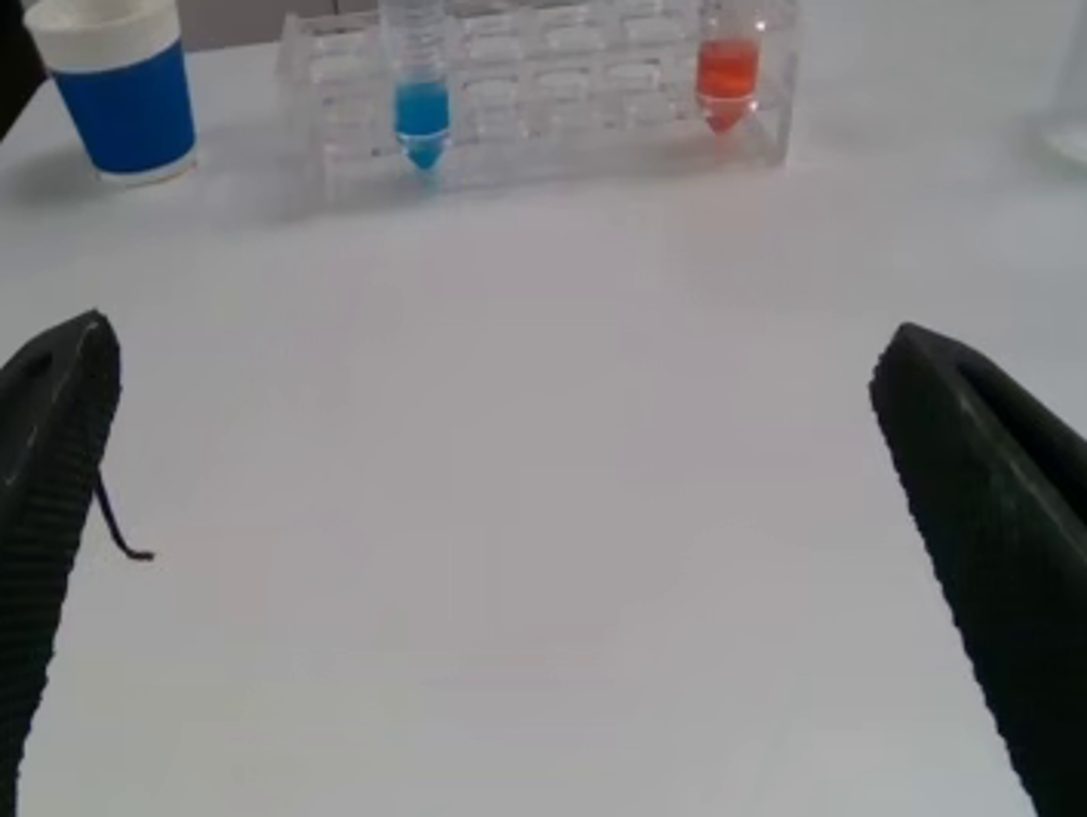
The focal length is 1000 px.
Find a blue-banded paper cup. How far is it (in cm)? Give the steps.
Position in the image: (130, 118)
Opposite edges: (59, 89), (181, 73)
Size in pixels = sqrt((181 - 59)**2 + (89 - 73)**2) = 123 px
True size ~ 6.2 cm
Distance from the camera = focal length * true size / size in pixels = 1000 * 6.2 / 123 = 50.4 cm
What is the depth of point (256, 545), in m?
0.33
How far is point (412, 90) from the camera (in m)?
0.46
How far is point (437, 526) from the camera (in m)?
0.33
